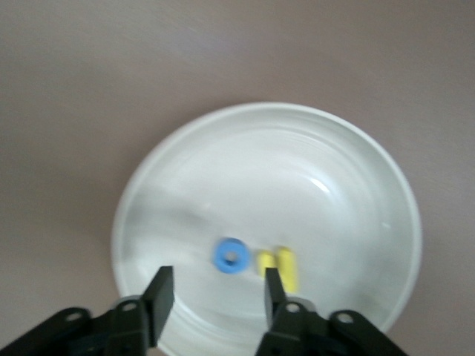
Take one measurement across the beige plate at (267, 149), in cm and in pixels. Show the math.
Physical size ≈ 19.6 cm
Edges: (112, 255), (414, 199)
Size in pixels = √((414 - 112)² + (255 - 199)²) = 307 px
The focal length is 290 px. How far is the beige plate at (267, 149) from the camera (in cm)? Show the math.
Distance from the camera = focal length · physical size / size in pixels = 290 · 19.6 / 307 = 18.5 cm
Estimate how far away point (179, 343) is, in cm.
20.8
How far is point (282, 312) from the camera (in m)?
0.112
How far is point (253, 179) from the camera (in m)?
0.196
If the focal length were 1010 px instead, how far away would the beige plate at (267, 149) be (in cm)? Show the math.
Distance from the camera = focal length · physical size / size in pixels = 1010 · 19.6 / 307 = 64.5 cm
